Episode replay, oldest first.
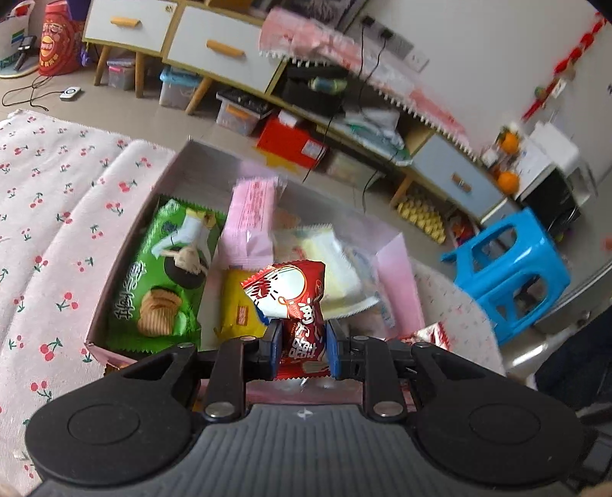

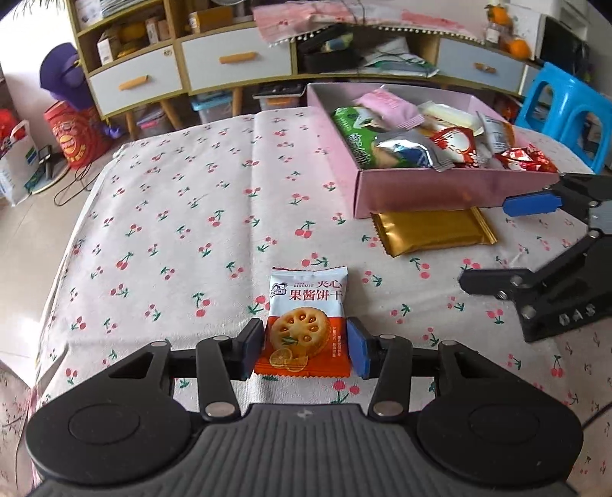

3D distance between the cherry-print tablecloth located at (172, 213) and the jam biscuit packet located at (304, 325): 0.166 m
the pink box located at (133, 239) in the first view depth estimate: 0.154 m
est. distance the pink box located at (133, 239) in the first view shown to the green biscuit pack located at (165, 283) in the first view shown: 0.037 m
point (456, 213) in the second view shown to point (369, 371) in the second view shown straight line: 0.166 m
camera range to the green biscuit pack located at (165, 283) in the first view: 0.148 m
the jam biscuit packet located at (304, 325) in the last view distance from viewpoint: 0.147 m
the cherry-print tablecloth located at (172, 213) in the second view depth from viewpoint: 0.236 m
